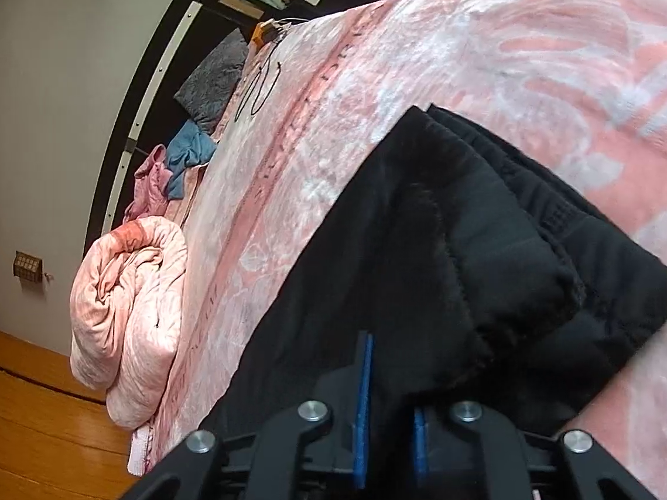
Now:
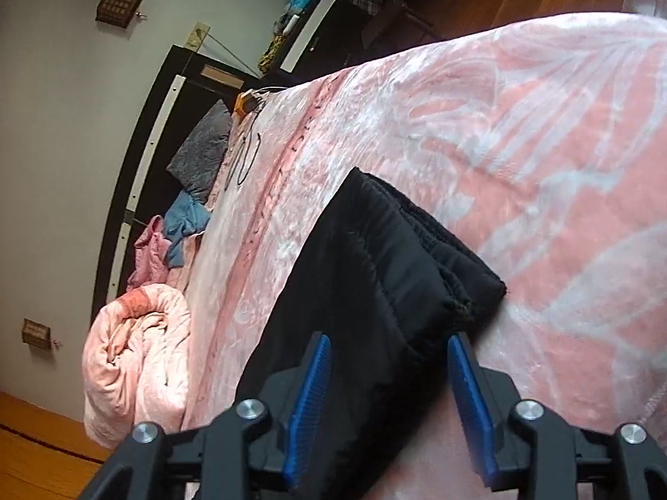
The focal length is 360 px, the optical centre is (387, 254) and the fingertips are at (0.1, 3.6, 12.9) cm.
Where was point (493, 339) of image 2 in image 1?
[653, 358]
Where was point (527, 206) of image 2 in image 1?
out of view
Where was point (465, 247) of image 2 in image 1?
[616, 226]
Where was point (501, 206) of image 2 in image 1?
[665, 183]
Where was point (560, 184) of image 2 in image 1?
out of view
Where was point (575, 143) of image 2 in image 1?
out of view
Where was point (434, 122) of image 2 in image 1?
[540, 60]
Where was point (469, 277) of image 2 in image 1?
[640, 271]
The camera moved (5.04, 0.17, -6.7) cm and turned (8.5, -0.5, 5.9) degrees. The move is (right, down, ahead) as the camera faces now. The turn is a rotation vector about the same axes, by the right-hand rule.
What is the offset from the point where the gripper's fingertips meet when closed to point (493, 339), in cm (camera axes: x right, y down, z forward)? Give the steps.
Same point in image 1: (653, 358)
Lens distortion: too large to triangulate
Depth ≈ 15.9 cm
Right of the camera ≈ 4.9 cm
Down from the camera ≈ 3.9 cm
Offset = (right, down, depth) − fingertips = (4.9, 3.9, 15.9) − (0.1, 3.6, 12.9) = (4.8, 0.3, 3.0) cm
Between the fingers? no
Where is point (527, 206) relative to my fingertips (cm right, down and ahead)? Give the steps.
Same point in image 1: out of view, so can't triangulate
Depth ≈ 16.7 cm
Right of the camera ≈ 6.9 cm
Down from the camera ≈ -2.4 cm
Offset = (right, down, depth) − fingertips = (6.9, -2.4, 16.7) − (0.1, 3.6, 12.9) = (6.8, -6.0, 3.8) cm
Between the fingers? no
